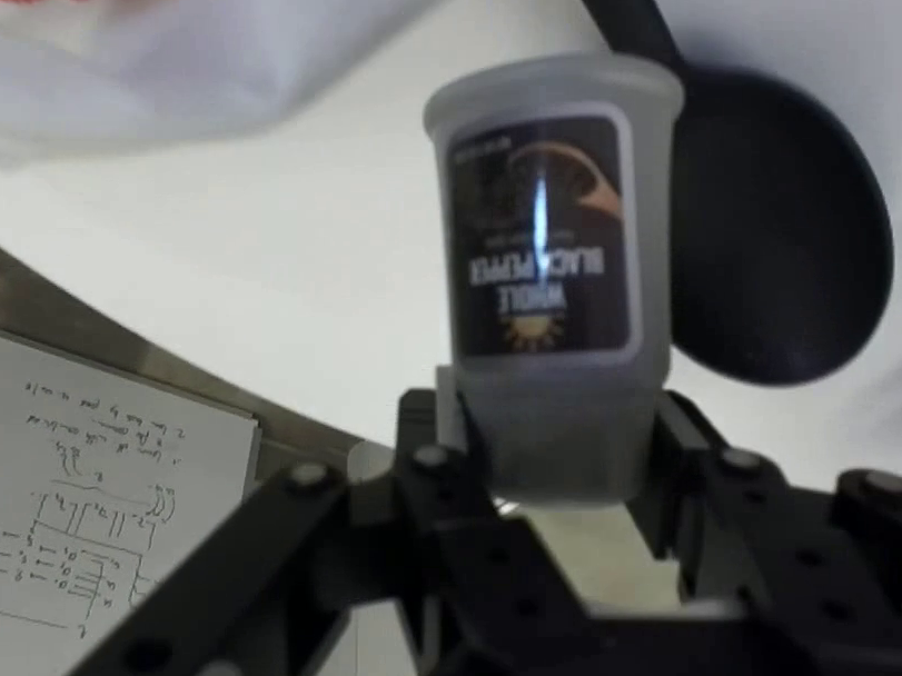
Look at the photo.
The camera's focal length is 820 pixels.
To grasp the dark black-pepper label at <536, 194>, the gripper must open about 0.03 metres.
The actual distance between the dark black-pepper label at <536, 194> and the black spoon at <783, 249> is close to 0.15 metres.
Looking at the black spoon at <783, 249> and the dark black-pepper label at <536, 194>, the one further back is the black spoon.
